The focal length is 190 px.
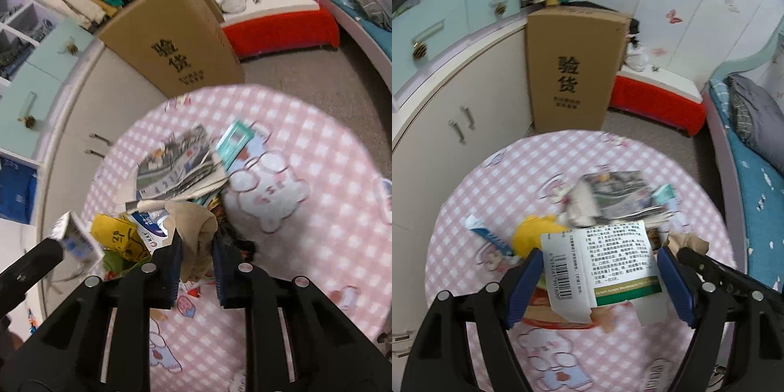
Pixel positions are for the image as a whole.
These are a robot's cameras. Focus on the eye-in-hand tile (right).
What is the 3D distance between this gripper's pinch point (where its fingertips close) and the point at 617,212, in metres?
0.124

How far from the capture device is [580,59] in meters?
0.686

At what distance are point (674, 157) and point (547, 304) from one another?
1.362 meters

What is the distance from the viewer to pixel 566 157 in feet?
1.038

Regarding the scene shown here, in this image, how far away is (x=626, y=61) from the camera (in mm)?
1041

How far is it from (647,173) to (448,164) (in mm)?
604

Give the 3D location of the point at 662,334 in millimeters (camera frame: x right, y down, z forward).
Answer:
(112, 214, 211)

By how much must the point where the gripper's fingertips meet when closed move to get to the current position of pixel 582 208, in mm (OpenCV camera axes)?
(-14, -24, 95)

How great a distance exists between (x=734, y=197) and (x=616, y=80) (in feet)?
3.401

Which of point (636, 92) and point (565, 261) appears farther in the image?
point (636, 92)

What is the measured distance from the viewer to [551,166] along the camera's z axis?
30.7cm

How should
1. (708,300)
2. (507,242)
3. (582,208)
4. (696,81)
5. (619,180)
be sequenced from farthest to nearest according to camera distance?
(696,81), (619,180), (507,242), (582,208), (708,300)

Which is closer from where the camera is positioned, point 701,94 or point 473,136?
point 473,136

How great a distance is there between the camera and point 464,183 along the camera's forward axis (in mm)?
277

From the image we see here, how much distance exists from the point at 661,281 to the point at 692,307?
0.134 feet

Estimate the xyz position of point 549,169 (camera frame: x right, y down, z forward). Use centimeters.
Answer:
(-6.5, -4.6, 30.5)

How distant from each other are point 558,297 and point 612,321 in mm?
172

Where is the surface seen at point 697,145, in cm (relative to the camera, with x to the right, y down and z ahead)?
(94.5, -45.0, 136.9)

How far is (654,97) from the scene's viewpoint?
111.9 centimetres

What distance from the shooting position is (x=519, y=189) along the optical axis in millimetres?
285

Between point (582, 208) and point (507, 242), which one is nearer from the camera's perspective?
point (582, 208)

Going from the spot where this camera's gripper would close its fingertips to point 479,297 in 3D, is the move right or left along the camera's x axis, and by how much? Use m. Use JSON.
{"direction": "left", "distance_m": 0.058}

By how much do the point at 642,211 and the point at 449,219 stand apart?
31.4cm

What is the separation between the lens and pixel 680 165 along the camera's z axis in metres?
1.249

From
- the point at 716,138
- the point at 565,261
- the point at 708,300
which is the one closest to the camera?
the point at 708,300

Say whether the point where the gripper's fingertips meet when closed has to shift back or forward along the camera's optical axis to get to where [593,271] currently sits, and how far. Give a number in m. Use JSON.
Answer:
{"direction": "back", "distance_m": 0.023}

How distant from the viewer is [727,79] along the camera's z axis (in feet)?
3.137
